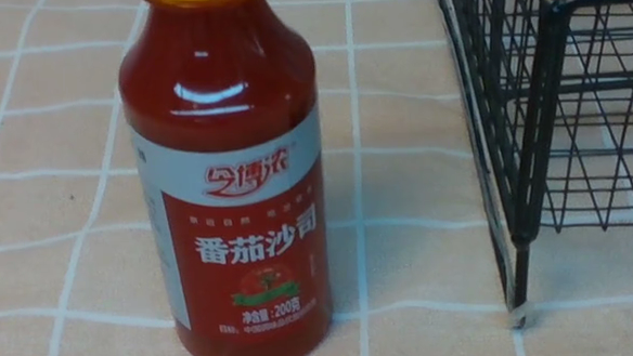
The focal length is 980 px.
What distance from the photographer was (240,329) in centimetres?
28.5

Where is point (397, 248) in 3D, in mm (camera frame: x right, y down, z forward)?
(28, 25, 342)

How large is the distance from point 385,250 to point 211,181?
4.27 inches

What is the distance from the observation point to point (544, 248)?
33.9cm

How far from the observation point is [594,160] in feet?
1.227

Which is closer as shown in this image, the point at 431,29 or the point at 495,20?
the point at 495,20

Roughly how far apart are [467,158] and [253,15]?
0.162 m

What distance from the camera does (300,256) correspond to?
0.911ft

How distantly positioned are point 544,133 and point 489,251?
8.6 cm

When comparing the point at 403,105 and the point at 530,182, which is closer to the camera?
the point at 530,182

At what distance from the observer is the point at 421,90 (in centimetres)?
41.5

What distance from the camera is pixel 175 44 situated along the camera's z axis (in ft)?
0.772

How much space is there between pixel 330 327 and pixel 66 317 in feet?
0.282

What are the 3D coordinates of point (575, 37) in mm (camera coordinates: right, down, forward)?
(114, -62, 432)

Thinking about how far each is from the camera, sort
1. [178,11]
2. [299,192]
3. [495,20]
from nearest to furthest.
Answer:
[178,11]
[299,192]
[495,20]

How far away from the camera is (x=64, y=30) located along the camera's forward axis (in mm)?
460

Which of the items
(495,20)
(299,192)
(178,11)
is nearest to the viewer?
(178,11)

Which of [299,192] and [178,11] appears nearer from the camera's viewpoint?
[178,11]

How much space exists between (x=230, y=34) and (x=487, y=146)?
0.155 m

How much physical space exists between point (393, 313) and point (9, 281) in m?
0.131

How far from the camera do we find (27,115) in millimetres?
410

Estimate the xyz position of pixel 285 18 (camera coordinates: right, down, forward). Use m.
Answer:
(-0.014, -0.075, 0.461)

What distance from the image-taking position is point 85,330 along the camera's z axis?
0.316 meters
